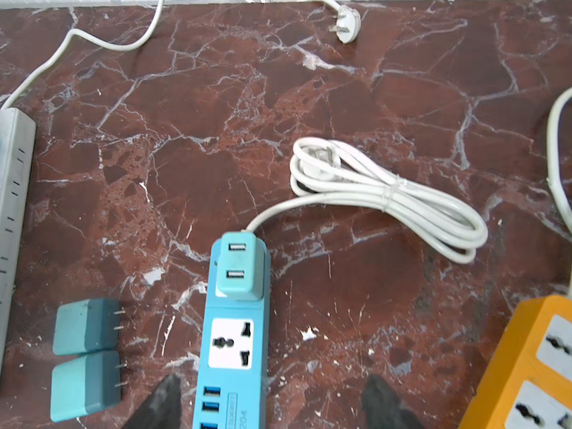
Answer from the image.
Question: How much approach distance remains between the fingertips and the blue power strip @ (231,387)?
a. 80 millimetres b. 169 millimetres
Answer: a

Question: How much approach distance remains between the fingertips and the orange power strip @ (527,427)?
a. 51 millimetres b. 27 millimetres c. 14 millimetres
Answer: a

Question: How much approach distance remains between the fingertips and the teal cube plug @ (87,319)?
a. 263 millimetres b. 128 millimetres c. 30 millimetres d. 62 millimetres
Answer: b

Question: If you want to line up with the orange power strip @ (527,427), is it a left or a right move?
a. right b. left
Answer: a

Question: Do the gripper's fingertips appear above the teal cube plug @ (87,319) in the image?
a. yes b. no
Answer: b

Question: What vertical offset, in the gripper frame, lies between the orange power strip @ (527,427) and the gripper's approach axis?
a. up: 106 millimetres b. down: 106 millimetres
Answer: b

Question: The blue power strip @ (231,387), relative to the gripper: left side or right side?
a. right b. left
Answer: b

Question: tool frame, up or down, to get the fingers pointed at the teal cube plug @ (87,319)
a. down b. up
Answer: a

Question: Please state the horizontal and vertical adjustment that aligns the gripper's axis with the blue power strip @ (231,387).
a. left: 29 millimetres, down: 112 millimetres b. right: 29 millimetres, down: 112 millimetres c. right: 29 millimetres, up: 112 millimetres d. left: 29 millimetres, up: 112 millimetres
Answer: a

